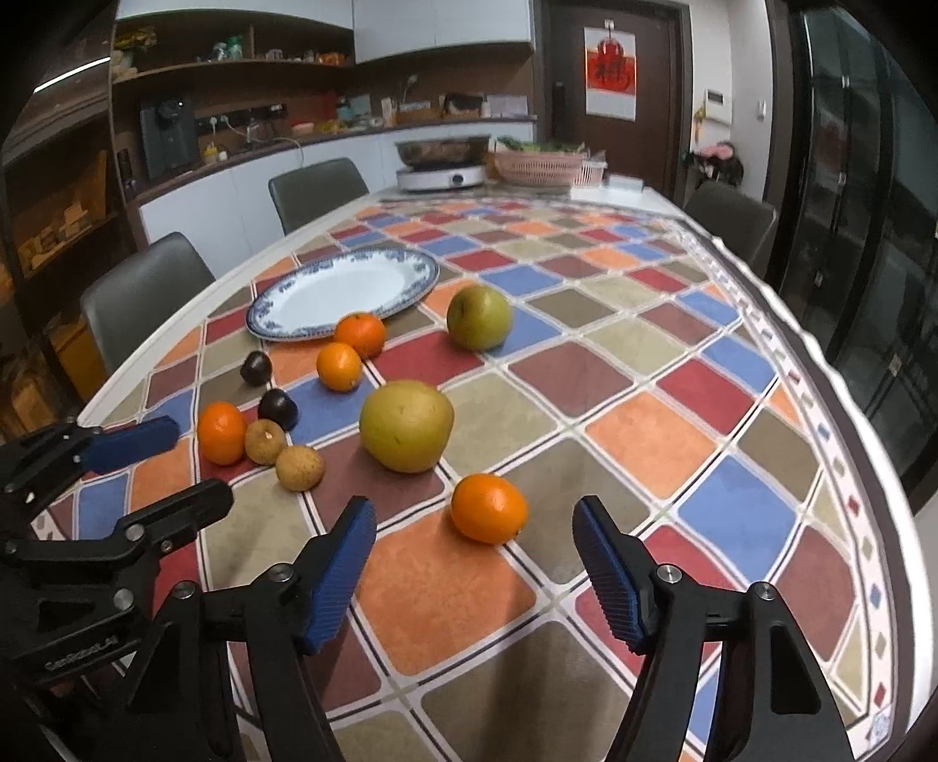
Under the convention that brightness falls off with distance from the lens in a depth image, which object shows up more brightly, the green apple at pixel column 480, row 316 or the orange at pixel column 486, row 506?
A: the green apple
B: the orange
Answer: B
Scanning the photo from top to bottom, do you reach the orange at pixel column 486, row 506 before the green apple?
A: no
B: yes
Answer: A
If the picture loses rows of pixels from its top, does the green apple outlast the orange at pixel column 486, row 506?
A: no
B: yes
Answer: A
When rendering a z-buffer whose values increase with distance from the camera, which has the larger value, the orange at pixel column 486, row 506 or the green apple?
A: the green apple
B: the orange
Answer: A
